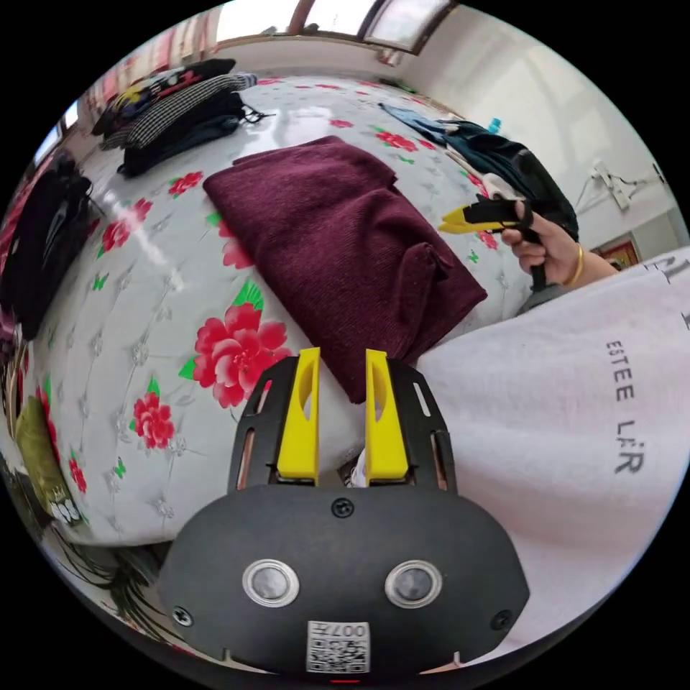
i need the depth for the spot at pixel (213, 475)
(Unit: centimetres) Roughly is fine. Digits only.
24

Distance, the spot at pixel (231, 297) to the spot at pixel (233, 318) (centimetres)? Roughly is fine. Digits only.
4

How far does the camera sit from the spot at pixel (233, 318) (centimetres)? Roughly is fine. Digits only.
29

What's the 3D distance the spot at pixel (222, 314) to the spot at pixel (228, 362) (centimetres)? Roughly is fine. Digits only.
8

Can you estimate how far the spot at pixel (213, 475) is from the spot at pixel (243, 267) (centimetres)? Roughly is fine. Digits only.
35

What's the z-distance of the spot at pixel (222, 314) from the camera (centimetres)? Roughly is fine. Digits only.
29

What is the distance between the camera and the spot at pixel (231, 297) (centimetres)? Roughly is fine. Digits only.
30

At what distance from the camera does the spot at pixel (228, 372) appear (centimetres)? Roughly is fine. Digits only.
28

